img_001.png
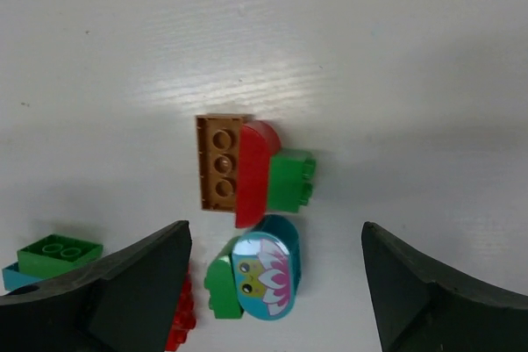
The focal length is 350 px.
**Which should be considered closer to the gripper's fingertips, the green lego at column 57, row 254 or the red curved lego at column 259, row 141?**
The red curved lego.

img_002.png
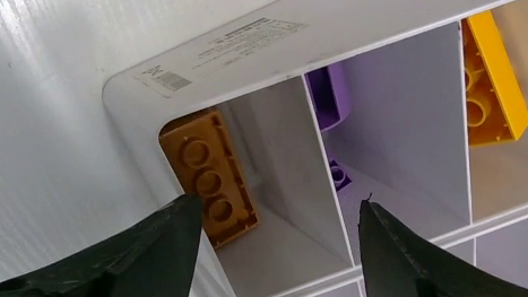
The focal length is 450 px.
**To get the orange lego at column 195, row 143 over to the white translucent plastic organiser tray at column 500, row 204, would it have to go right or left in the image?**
Right.

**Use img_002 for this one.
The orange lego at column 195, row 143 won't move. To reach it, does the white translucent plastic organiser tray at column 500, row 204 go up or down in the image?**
Up.

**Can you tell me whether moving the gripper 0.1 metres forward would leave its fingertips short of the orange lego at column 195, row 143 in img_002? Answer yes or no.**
No.

